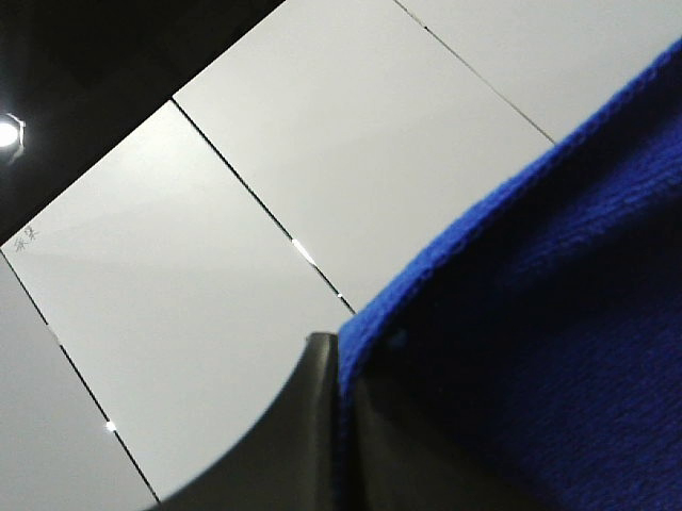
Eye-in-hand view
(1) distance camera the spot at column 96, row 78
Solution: 2281 mm.
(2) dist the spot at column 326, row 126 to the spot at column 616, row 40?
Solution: 498 mm.
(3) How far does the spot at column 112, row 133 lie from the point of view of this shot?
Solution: 2473 mm.
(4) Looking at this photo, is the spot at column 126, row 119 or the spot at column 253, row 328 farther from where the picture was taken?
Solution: The spot at column 126, row 119.
